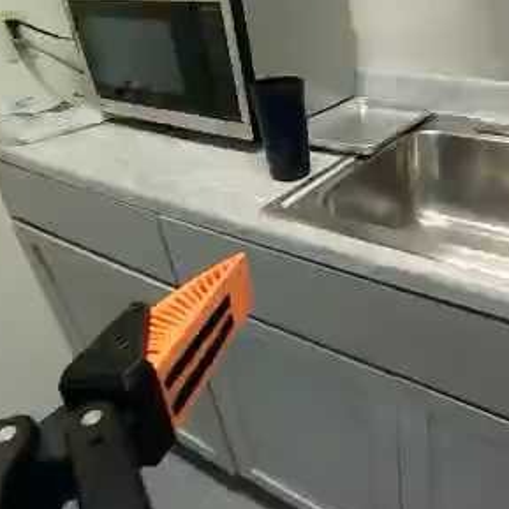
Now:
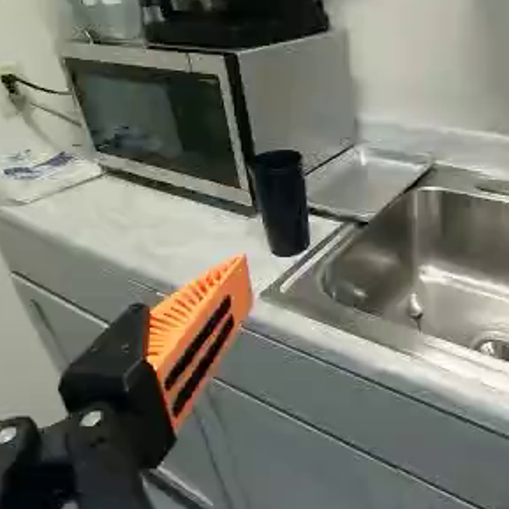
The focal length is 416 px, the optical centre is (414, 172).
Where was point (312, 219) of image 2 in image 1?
[312, 153]
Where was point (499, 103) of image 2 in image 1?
[497, 44]
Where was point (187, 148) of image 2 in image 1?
[189, 86]
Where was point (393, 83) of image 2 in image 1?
[393, 34]
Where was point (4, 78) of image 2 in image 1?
[8, 22]
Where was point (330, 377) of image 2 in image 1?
[331, 283]
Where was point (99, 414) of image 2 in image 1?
on the gripper
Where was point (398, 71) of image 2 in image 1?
[398, 21]
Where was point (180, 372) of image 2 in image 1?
on the gripper
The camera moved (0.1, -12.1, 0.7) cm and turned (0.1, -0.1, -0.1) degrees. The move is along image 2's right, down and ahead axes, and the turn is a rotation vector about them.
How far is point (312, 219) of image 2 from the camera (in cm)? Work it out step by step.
In image 1: (312, 153)
Lens distortion: small
Corrected for the turn = (312, 153) rotated by (-0.1, 0.1, 0.1) degrees = (313, 154)
Disparity in y = 154 - 219 = -65 px
Pixels from centre = 154 - 172 = -18 px
Depth = (focal length * move down - pixels from centre * move ahead) / disparity = (416 * (-12.1) - (-18) * 0.7) / (-65) = (-5033.6 - (-12.6)) / (-65) = -5021 / (-65) = 77.2 cm
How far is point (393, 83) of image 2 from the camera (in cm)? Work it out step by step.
In image 1: (393, 34)
Lens distortion: small
Corrected for the turn = (393, 34) rotated by (-0.1, 0.1, 0.1) degrees = (394, 35)
Disparity in y = 35 - 83 = -48 px
Pixels from centre = 35 - 172 = -137 px
Depth = (focal length * move down - pixels from centre * move ahead) / disparity = (416 * (-12.1) - (-137) * 0.7) / (-48) = (-5033.6 - (-95.9)) / (-48) = -4937.7 / (-48) = 102.9 cm
